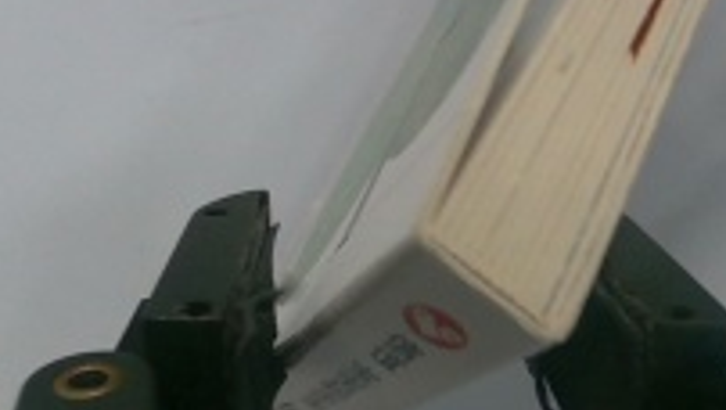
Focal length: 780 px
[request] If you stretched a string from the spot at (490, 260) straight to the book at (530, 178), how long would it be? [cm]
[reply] 1.1 cm.
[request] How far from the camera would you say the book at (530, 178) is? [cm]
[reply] 7.8 cm.
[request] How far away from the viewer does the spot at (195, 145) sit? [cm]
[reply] 22.8 cm.
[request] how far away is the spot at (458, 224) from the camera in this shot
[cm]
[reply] 7.3 cm.
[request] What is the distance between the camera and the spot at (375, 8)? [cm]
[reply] 26.7 cm.
